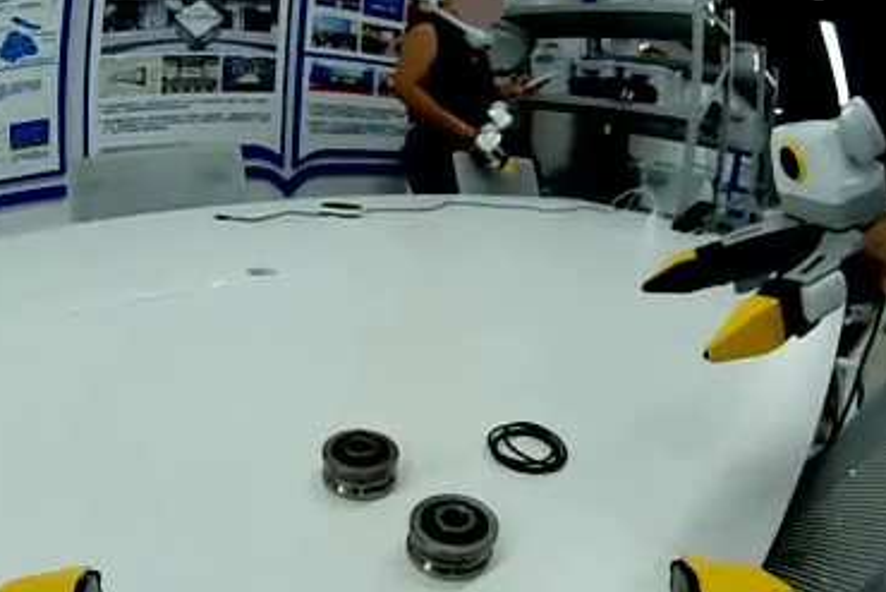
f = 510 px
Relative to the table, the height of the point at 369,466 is nineteen millimetres.
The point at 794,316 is one hundred twenty-four millimetres above the table.
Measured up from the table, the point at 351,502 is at zero millimetres.
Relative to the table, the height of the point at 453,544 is nineteen millimetres.
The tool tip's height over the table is eighty-two millimetres.
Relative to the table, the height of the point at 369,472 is eighteen millimetres.
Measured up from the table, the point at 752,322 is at one hundred sixteen millimetres.
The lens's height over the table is one hundred eighty-two millimetres.
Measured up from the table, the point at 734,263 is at one hundred thirty millimetres.
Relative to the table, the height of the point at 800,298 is one hundred thirty-three millimetres.
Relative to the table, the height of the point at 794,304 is one hundred thirty millimetres.
